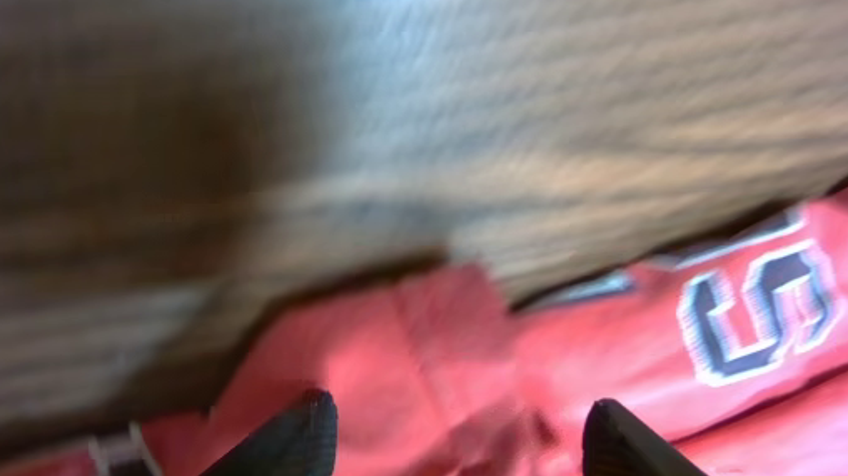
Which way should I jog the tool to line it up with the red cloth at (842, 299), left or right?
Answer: Right.
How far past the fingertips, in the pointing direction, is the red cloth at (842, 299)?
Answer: 2.7 inches.
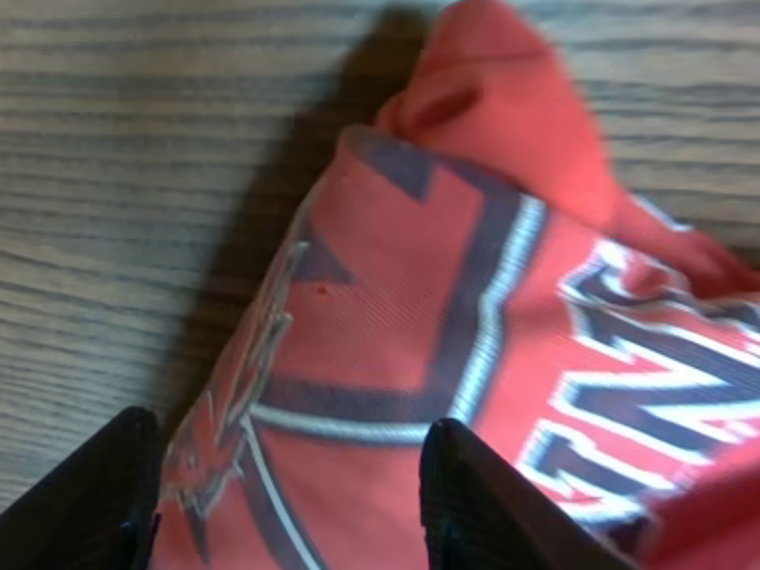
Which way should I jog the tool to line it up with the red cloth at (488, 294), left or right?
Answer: Right.
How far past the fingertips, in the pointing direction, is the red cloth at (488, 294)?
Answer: 1.3 inches.
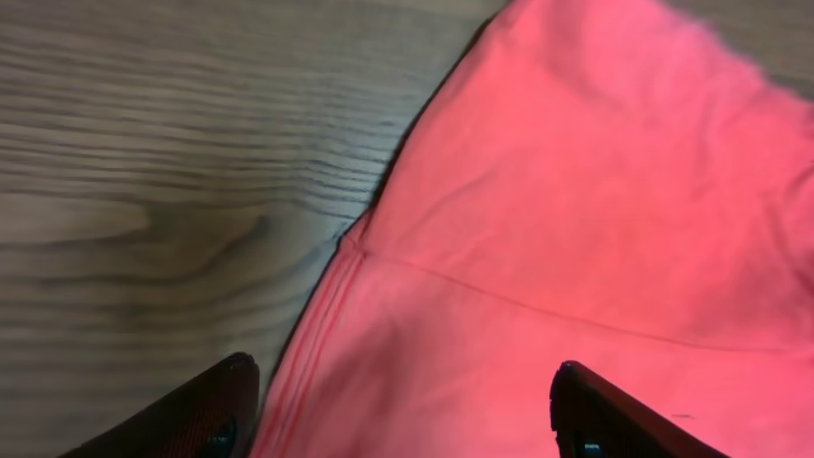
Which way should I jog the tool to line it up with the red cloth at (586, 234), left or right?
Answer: Right.
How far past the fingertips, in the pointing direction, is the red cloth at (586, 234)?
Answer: 3.7 inches.
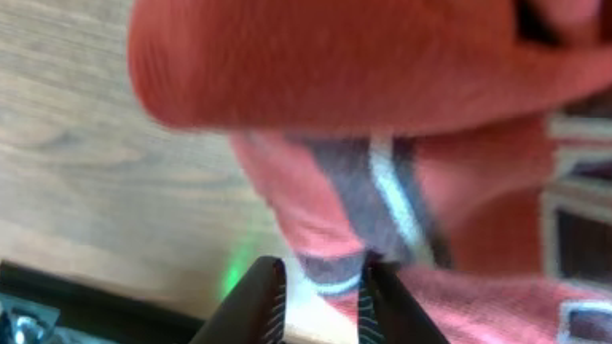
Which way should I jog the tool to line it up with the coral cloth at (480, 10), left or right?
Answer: Right.
